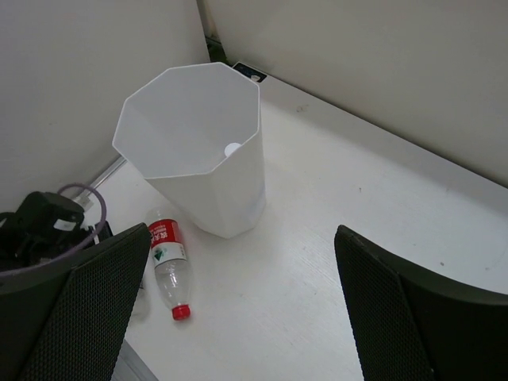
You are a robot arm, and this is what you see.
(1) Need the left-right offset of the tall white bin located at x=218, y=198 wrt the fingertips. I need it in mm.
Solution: 48 millimeters left.
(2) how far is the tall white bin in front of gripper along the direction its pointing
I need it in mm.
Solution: 205 millimeters.
